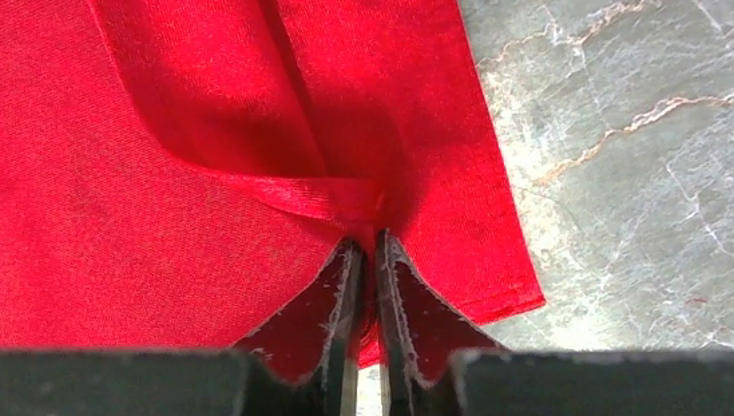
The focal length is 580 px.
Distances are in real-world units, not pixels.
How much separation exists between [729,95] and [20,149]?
182 millimetres

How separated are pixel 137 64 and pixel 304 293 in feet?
0.264

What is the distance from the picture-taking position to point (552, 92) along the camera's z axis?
13.9cm

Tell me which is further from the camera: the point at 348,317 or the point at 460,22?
the point at 460,22

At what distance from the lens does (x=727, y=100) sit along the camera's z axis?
5.38 inches

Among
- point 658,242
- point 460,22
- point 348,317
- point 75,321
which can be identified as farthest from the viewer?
point 75,321

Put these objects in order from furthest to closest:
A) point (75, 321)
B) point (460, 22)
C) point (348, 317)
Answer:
1. point (75, 321)
2. point (460, 22)
3. point (348, 317)

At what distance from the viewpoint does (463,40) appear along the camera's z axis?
5.32 inches

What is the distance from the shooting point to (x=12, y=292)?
0.569 feet

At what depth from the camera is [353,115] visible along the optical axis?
144mm

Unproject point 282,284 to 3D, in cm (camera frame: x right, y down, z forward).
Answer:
(-2.4, 2.2, 16.7)

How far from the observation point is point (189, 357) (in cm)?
3.5

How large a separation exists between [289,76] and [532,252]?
0.261 feet

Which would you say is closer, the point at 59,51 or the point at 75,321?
the point at 59,51

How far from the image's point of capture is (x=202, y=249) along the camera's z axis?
0.164 metres

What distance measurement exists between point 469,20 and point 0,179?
0.133 m

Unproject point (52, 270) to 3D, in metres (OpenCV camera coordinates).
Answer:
(-0.091, 0.018, 0.169)

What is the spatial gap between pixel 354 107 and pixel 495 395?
11.6cm

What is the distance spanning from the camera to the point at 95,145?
0.154 metres

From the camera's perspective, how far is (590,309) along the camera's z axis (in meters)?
0.164

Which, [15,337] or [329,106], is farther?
[15,337]

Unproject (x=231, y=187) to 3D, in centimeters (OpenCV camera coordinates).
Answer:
(-3.6, -0.5, 15.6)
